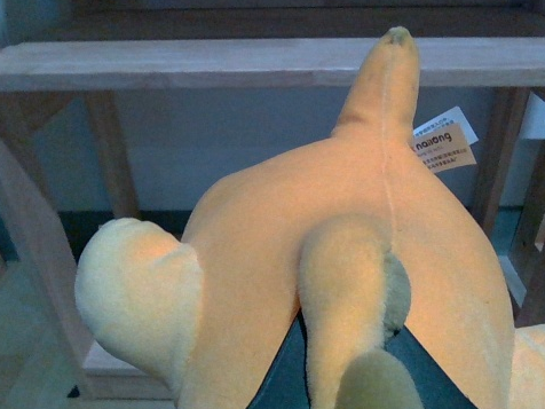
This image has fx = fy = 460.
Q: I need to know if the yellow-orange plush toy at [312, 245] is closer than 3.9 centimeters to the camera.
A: Nope.
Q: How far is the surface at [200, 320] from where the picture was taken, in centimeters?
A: Around 13.5 centimeters.
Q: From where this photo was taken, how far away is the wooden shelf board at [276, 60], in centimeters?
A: Roughly 43.4 centimeters.
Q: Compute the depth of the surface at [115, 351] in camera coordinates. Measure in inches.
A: About 5.8 inches from the camera.
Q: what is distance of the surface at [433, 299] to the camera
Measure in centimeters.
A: 12.1 centimeters or so.
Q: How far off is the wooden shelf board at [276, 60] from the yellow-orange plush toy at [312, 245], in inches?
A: Best guess: 14.6 inches.
